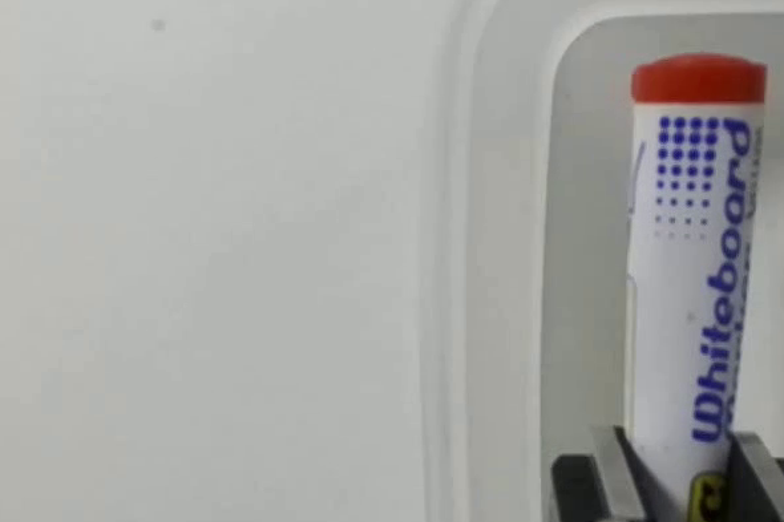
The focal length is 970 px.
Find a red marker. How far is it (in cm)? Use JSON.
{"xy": [702, 249], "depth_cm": 14.8}
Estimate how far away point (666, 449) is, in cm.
15.9
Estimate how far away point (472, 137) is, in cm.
21.5
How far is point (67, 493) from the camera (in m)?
0.263
